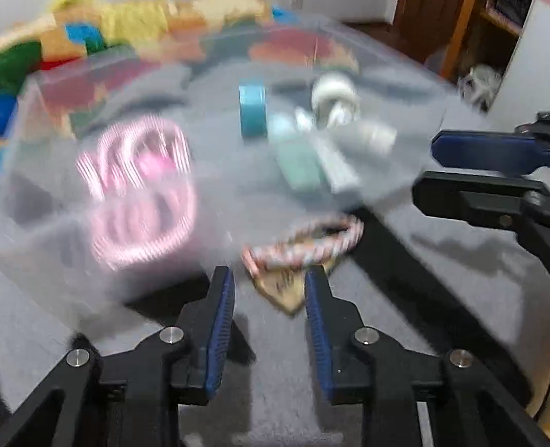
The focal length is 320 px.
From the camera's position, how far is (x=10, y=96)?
40.0 cm

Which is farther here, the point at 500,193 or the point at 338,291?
the point at 338,291

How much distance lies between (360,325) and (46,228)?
10.7 centimetres

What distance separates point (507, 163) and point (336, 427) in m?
0.142

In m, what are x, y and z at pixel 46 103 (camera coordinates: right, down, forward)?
(-0.169, -0.084, 0.175)

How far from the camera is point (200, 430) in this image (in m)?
0.115

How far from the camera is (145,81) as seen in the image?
211 millimetres

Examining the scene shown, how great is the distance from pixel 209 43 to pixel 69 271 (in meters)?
0.194

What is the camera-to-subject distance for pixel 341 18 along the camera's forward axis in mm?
1877

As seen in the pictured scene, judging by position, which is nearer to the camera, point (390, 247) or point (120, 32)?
point (390, 247)

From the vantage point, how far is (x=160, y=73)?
213 millimetres

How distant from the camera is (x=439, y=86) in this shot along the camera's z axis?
0.556 feet

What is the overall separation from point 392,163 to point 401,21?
94.79 inches

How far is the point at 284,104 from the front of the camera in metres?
0.273

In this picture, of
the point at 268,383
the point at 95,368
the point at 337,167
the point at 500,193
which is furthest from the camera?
the point at 337,167

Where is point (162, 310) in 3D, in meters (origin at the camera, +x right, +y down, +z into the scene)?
(-0.057, 0.045, 0.150)

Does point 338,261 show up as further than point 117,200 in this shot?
Yes

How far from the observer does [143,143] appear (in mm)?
190

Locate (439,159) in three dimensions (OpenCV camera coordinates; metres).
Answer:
(0.080, -0.030, 0.136)

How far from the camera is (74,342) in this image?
0.434 ft

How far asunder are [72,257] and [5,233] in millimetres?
30

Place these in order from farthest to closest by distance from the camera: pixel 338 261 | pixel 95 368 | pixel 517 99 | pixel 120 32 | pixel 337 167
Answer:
1. pixel 517 99
2. pixel 120 32
3. pixel 338 261
4. pixel 337 167
5. pixel 95 368

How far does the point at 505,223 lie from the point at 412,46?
2356mm
